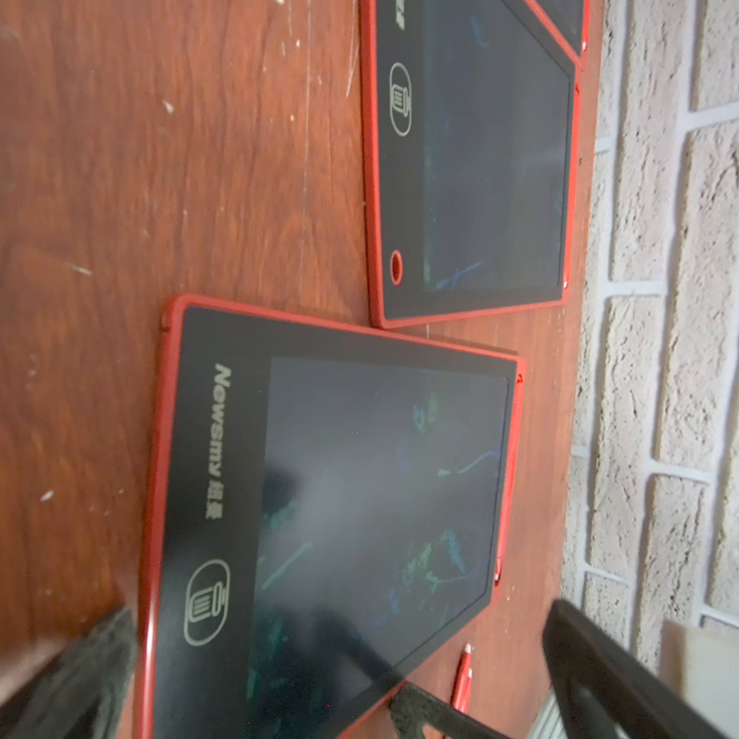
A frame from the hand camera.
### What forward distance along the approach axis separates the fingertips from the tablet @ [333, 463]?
51 millimeters

